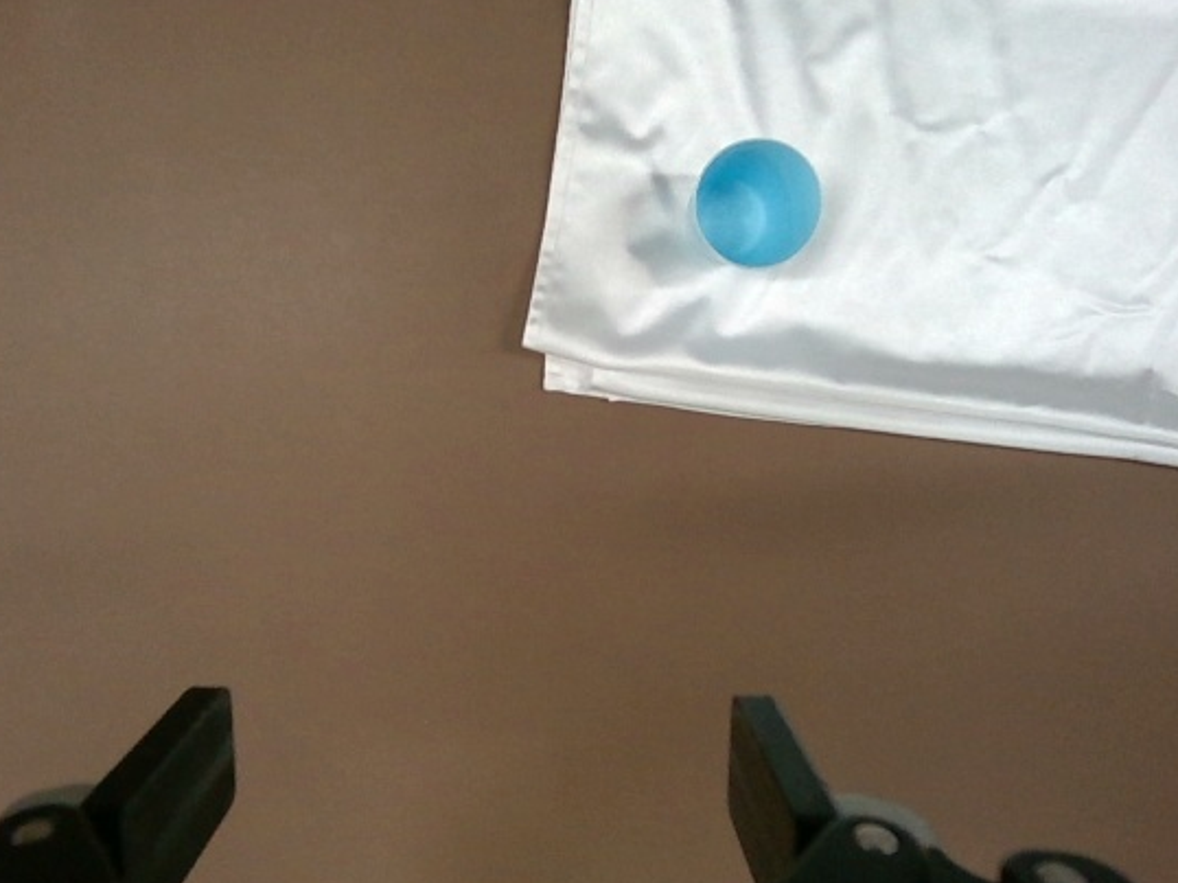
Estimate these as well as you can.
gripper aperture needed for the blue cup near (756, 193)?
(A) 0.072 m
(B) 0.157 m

A

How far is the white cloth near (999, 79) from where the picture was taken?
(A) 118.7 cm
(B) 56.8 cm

B

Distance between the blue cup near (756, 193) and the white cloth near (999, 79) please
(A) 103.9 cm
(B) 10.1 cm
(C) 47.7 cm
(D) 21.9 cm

D

